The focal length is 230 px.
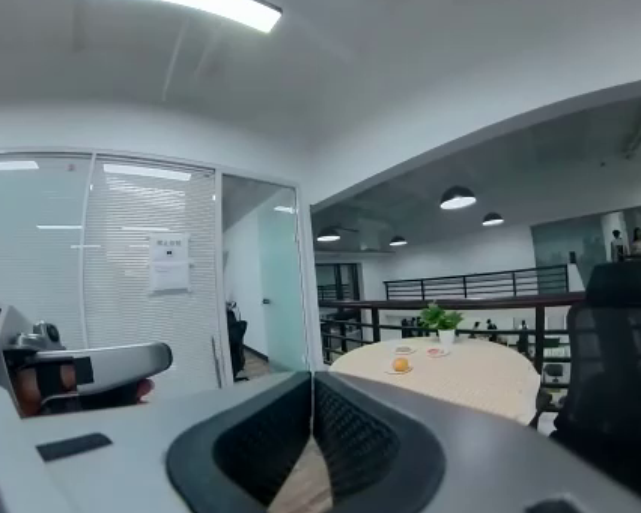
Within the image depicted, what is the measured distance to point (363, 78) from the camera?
6.895 ft

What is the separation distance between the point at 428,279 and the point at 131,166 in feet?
26.074

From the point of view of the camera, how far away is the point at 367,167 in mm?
2084

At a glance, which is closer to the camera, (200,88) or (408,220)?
(200,88)

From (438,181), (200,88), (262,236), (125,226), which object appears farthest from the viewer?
(438,181)

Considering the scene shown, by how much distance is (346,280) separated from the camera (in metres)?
8.145

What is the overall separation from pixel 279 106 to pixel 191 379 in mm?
3181

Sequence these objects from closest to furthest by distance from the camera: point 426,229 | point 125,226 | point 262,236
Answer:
point 125,226
point 262,236
point 426,229

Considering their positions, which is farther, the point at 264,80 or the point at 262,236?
the point at 262,236

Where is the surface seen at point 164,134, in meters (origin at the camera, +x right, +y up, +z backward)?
(-1.456, 1.166, -1.742)

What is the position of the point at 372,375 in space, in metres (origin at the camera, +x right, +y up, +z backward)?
(0.251, -0.567, -0.995)

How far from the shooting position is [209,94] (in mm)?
2048

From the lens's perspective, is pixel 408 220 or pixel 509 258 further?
pixel 408 220

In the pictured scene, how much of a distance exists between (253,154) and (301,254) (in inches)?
48.95

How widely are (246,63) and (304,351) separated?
3.334 metres

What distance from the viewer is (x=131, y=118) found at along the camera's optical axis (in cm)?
154.2

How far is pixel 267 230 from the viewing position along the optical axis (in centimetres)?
307.9

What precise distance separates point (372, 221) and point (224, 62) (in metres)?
4.784

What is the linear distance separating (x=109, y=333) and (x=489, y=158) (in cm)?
636.7

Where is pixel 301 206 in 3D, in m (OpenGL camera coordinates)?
(-0.218, 0.584, -2.621)

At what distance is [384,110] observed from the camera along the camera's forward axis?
75.77 inches

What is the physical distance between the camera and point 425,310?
1328 millimetres

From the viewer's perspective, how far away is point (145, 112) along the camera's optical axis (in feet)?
5.330
